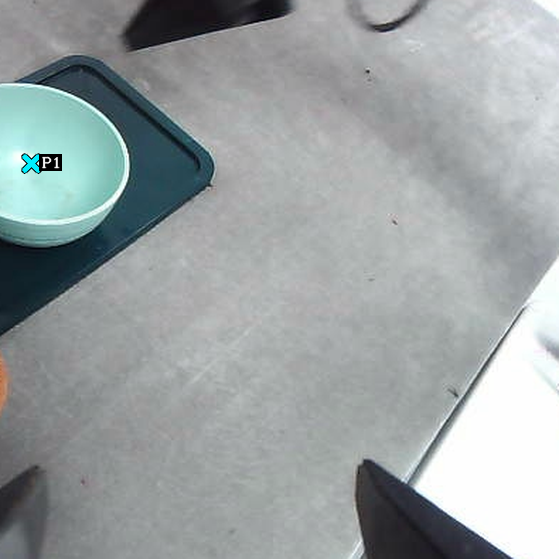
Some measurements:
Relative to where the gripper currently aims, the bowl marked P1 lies 127 millimetres left and 19 millimetres up.
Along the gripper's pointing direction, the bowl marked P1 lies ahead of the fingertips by 378 millimetres.
